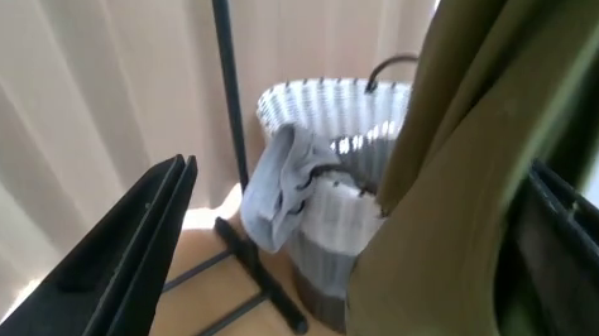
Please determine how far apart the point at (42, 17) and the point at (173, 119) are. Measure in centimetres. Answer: About 32 cm apart.
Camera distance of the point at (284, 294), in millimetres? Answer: Around 951 mm.
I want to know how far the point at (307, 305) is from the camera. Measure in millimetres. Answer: The depth is 928 mm.
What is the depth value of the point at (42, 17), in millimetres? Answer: It's 641 mm away.
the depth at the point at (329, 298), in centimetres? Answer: Depth: 84 cm.
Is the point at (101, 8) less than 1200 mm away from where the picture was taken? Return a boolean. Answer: True
